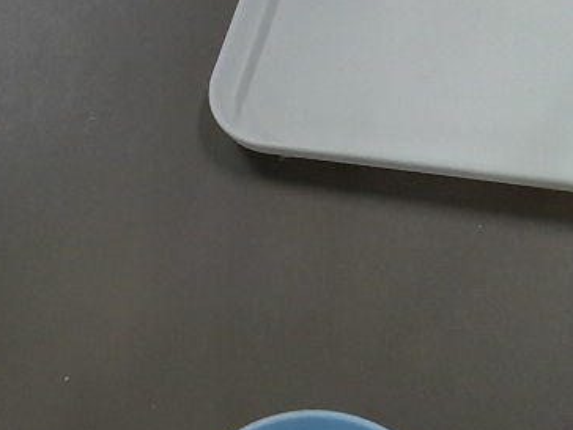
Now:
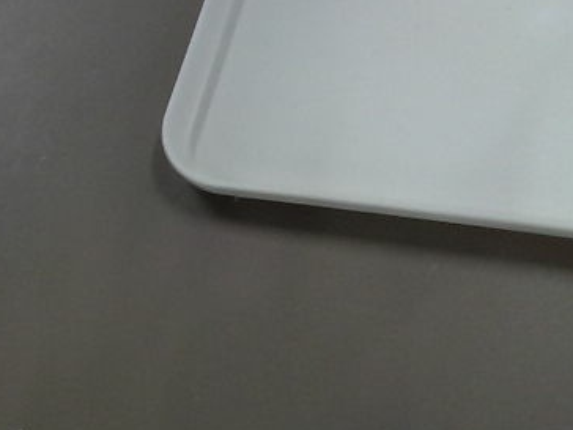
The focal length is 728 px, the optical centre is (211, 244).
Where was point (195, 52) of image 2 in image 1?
[243, 15]
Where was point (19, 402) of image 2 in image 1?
[68, 351]
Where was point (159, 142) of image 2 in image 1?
[206, 103]
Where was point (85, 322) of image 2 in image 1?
[132, 276]
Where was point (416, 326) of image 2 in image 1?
[461, 284]
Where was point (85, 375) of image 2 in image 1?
[132, 327]
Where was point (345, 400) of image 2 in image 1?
[388, 354]
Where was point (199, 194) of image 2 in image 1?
[245, 154]
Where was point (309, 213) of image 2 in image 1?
[355, 173]
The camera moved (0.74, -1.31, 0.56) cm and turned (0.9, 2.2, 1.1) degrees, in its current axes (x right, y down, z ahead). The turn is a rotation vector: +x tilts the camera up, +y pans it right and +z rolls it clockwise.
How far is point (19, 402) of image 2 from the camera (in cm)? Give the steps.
Same point in image 1: (68, 351)
Lens distortion: small
With the camera's turn undone = (68, 351) rotated by (-0.9, -2.2, -1.1) degrees = (41, 367)
Parallax in y = 367 - 402 = -35 px
Pixels from centre = 367 - 244 = 123 px
Depth = (focal length * move down - pixels from centre * move ahead) / parallax = (728 * (-1.31) - 123 * 0.56) / (-35) = (-953.68 - 68.88) / (-35) = -1022.56 / (-35) = 29.2 cm
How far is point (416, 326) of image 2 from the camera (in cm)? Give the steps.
Same point in image 1: (461, 284)
Lens distortion: small
With the camera's turn undone = (461, 284) rotated by (-0.9, -2.2, -1.1) degrees = (431, 290)
Parallax in y = 290 - 326 = -36 px
Pixels from centre = 290 - 244 = 46 px
Depth = (focal length * move down - pixels from centre * move ahead) / parallax = (728 * (-1.31) - 46 * 0.56) / (-36) = (-953.68 - 25.76) / (-36) = -979.44 / (-36) = 27.2 cm
